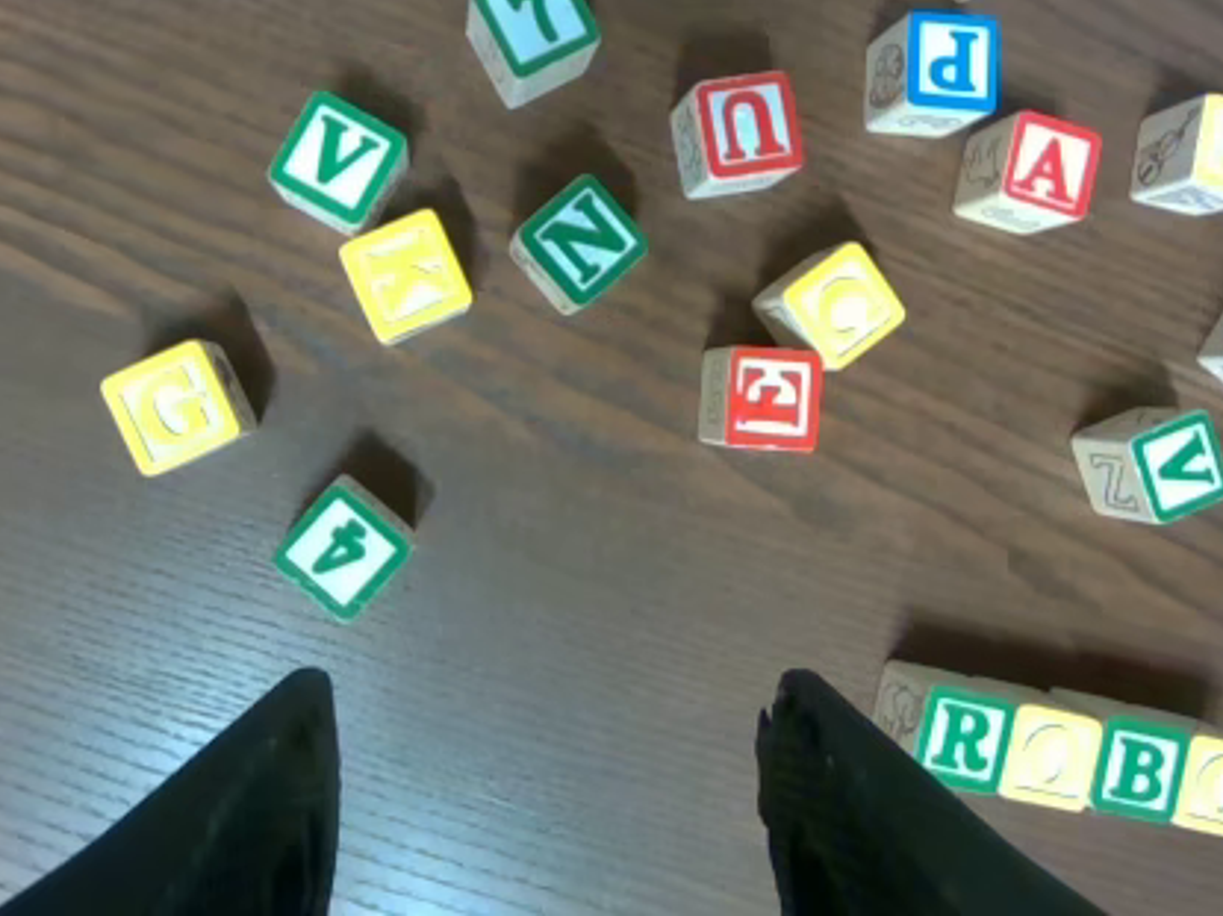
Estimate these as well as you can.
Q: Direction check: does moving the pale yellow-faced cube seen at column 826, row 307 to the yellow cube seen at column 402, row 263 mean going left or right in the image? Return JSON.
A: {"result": "left"}
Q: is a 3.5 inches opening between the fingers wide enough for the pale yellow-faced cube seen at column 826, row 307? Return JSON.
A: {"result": true}
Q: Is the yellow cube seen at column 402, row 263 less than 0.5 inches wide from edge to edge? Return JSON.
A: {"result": false}
